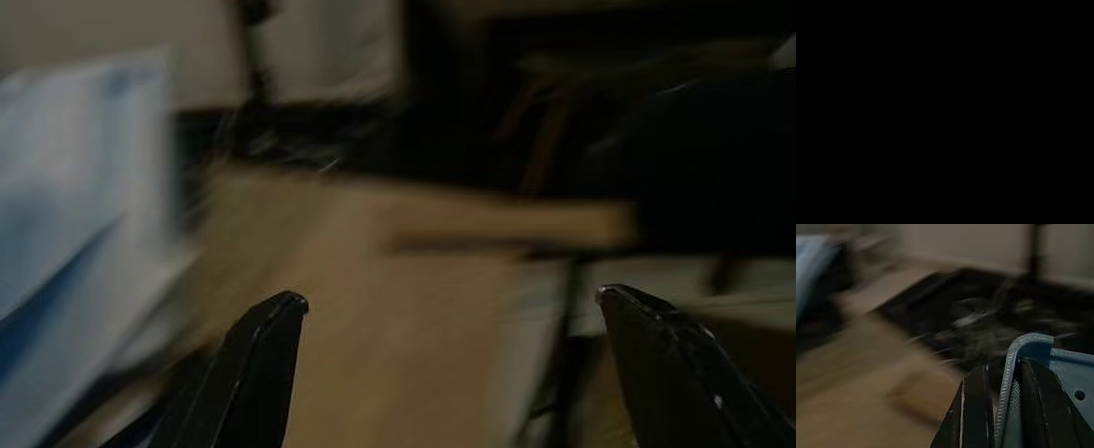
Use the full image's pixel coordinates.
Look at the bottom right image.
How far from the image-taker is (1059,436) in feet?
0.24

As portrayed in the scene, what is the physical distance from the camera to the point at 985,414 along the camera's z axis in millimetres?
82

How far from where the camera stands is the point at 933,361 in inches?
13.46

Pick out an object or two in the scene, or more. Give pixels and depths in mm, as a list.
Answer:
- blue tray [1006, 381]: 102 mm

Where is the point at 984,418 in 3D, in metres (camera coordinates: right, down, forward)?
(0.008, 0.018, 0.081)

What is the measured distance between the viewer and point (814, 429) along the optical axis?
284mm

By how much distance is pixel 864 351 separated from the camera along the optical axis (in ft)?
1.19

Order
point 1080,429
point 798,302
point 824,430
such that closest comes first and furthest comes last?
point 1080,429 → point 824,430 → point 798,302

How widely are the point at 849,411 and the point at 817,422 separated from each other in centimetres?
2.3

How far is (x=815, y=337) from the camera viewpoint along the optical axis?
384 millimetres

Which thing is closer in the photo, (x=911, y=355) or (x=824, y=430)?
(x=824, y=430)

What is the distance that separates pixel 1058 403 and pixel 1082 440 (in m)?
0.01

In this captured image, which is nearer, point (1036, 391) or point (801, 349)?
point (1036, 391)

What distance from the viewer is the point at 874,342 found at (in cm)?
37.4

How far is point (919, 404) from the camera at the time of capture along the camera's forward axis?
0.977ft

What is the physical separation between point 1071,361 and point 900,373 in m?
0.23

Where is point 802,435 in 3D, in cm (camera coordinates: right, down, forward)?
(-10.1, 7.1, 28.0)

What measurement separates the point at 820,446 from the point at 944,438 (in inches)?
8.50
